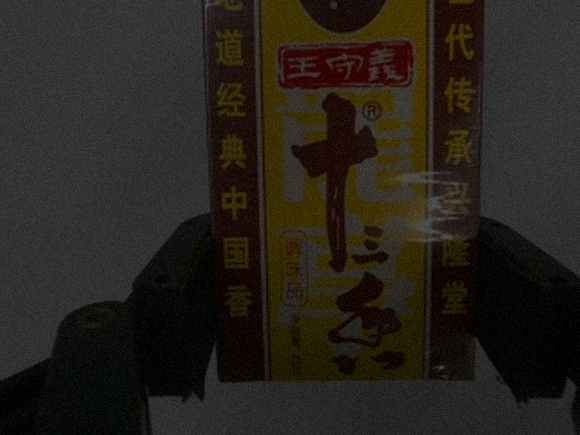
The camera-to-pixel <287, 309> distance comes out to 7.9 cm.
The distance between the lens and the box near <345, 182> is 7.5 cm.
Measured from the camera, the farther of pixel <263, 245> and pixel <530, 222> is pixel <530, 222>.
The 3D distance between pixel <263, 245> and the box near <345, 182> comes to 2.0 cm.
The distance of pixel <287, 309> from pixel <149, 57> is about 18.2 cm.
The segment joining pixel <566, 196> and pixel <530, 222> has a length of 1.8 cm.
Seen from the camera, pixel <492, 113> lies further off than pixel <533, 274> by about 10.4 cm.
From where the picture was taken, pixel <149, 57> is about 20.9 cm away.
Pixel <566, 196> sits 15.7 cm from the camera.
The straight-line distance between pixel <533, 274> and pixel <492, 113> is 12.6 cm.
